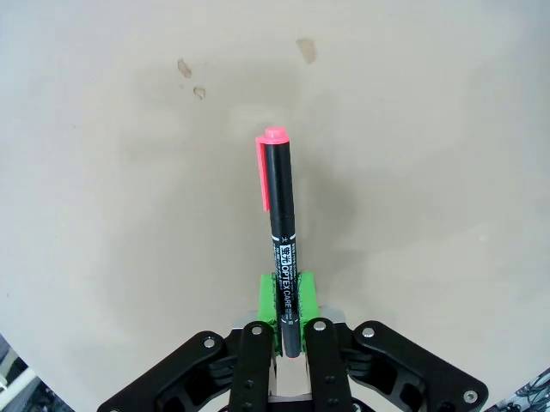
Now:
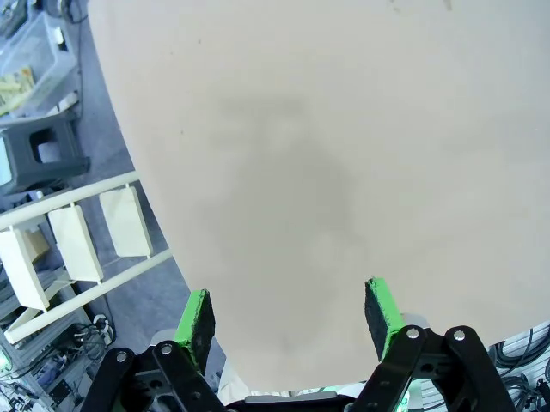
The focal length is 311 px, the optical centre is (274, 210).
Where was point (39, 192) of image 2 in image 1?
out of view
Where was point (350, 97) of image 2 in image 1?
[153, 259]
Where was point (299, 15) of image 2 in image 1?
[57, 141]
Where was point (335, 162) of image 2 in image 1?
[164, 335]
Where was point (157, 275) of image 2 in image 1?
hidden
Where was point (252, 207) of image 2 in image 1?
[99, 371]
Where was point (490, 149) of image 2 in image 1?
[397, 289]
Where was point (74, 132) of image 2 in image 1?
out of view
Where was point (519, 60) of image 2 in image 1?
[459, 129]
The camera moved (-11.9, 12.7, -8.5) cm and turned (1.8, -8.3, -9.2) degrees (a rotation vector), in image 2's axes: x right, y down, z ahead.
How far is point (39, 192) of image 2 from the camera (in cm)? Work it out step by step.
In image 1: out of view, so can't triangulate
Depth ≈ 152.4 cm
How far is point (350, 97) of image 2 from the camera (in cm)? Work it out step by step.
In image 1: (153, 259)
Lens distortion: too large to triangulate
Depth ≈ 26.5 cm
